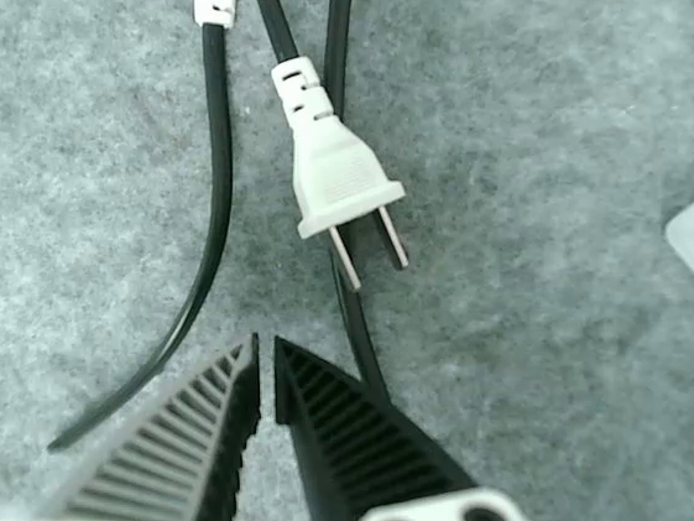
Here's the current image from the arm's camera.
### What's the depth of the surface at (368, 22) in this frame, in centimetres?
11.4

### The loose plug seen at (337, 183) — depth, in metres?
0.104

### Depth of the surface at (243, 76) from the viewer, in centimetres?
11.6

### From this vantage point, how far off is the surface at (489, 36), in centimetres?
11.3

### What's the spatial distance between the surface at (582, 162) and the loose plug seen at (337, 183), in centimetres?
5.0

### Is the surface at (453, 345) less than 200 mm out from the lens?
yes

